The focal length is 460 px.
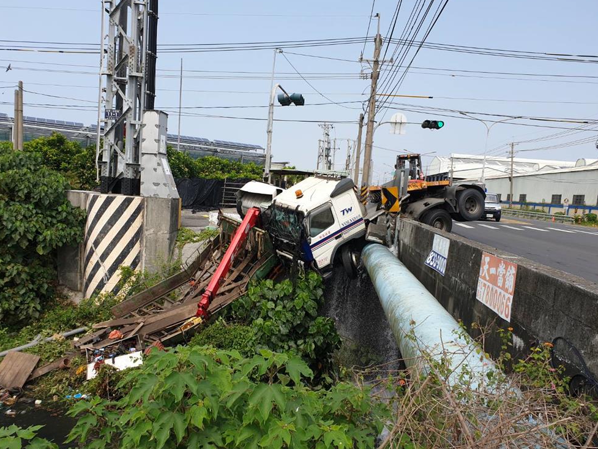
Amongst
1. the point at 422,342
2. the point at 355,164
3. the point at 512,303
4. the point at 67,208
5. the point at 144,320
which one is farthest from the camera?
the point at 355,164

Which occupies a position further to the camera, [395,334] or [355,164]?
[355,164]

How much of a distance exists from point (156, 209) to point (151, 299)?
6.76 ft

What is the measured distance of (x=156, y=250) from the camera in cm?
1058

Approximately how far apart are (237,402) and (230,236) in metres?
8.12

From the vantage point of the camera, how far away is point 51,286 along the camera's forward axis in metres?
10.5

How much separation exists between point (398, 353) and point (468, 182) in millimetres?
6663

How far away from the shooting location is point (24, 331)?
9.40m

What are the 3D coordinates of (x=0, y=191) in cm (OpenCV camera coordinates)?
(-634, -70, 981)

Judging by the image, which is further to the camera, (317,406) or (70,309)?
(70,309)

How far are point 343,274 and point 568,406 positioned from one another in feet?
26.1

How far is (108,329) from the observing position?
8.67m

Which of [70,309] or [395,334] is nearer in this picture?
[395,334]

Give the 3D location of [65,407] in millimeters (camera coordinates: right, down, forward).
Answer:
(-3635, 2845, 7157)

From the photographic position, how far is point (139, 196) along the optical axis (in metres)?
10.9

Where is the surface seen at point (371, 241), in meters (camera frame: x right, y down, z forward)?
(1.66, 0.39, 10.41)

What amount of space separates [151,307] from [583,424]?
28.0 feet

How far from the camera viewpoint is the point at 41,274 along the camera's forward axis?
10271 millimetres

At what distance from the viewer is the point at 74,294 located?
10.8 m

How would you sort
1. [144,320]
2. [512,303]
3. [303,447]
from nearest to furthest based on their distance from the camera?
1. [303,447]
2. [512,303]
3. [144,320]

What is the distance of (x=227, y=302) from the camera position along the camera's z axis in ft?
29.3

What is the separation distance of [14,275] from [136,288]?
247cm

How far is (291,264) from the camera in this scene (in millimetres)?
9692
